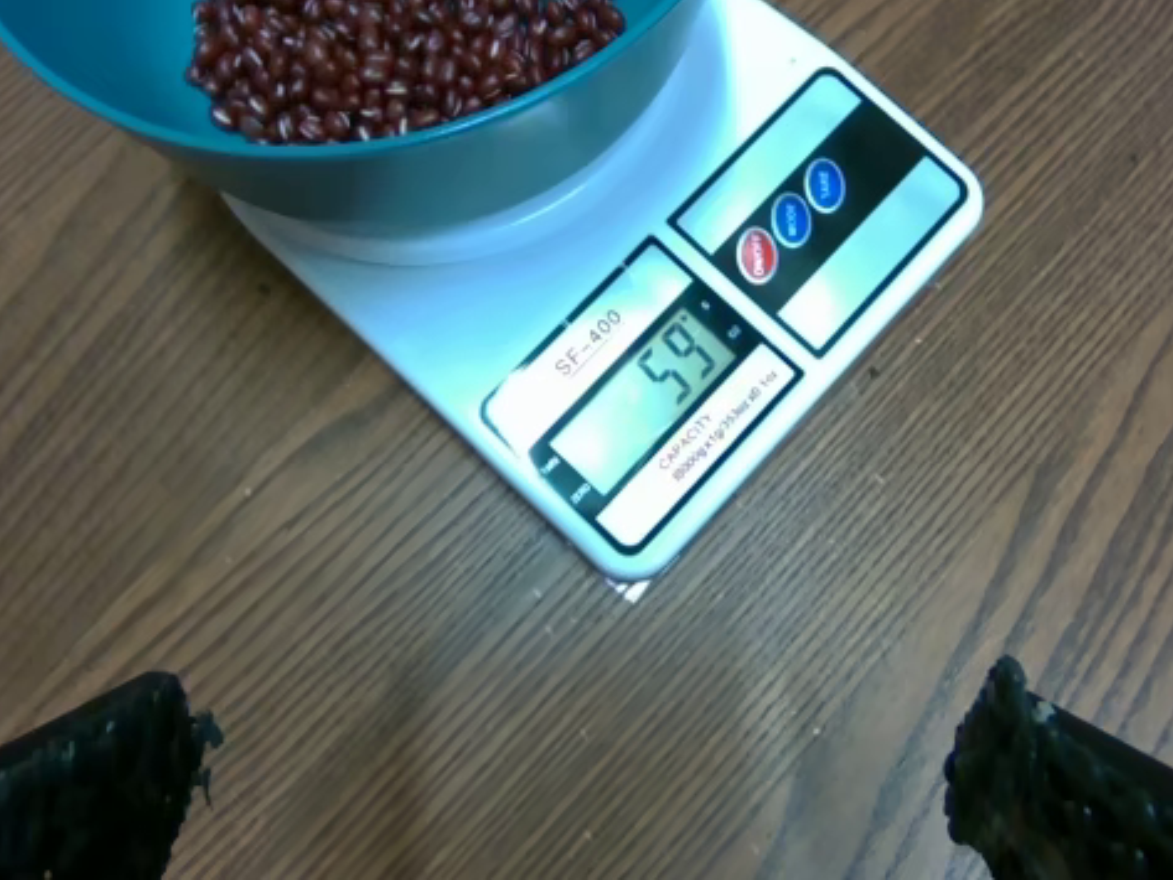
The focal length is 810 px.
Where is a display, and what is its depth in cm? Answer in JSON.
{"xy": [668, 373], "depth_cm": 21.1}
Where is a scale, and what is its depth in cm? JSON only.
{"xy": [623, 325], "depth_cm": 21.3}
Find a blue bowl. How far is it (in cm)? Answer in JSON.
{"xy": [100, 38], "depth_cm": 18.3}
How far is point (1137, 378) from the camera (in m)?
0.22
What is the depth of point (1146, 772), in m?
0.07
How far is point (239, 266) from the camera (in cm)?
24.5
